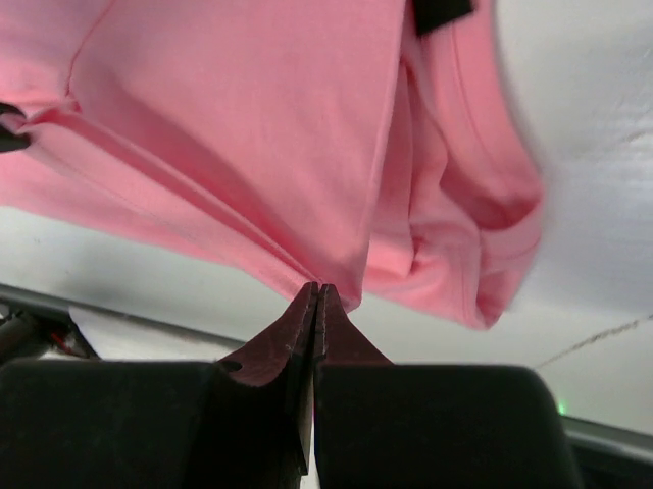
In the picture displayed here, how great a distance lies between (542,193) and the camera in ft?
0.488

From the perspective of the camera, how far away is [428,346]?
9.38 inches

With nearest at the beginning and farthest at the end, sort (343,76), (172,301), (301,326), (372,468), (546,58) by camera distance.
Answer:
(372,468) → (301,326) → (546,58) → (343,76) → (172,301)

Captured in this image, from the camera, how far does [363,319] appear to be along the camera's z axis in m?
0.248

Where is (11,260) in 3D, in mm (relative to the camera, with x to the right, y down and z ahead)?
(-376, 22, 459)

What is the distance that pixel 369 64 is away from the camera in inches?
5.66

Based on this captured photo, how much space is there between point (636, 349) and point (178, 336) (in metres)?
0.348

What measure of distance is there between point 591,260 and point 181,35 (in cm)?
19.8

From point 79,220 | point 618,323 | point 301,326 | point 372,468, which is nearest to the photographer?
point 372,468

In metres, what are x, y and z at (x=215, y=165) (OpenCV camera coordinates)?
(-0.057, -0.036, 0.190)

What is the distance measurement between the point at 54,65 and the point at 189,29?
0.338 ft

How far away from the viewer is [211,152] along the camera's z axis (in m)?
0.191

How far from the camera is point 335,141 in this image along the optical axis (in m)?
0.166

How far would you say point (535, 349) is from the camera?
205 millimetres

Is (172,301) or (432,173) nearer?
(432,173)

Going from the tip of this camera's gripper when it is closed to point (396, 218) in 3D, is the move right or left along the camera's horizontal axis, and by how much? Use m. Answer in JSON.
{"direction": "right", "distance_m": 0.032}

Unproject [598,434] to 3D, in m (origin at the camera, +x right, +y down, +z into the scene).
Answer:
(0.145, 0.106, 0.218)

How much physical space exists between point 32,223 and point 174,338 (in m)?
0.173

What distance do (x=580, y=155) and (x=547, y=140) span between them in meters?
0.013

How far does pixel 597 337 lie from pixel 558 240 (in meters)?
0.057

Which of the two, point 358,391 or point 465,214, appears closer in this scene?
point 358,391

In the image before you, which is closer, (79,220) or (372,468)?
(372,468)

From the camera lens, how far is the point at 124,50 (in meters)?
0.190

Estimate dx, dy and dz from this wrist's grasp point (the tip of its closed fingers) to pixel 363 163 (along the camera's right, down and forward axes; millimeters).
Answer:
(17, -51, 15)

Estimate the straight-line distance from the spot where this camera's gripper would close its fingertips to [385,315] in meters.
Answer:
0.098

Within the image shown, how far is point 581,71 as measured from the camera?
128mm

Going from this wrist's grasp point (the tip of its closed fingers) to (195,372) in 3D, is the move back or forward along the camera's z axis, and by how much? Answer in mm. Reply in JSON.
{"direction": "back", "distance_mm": 116}
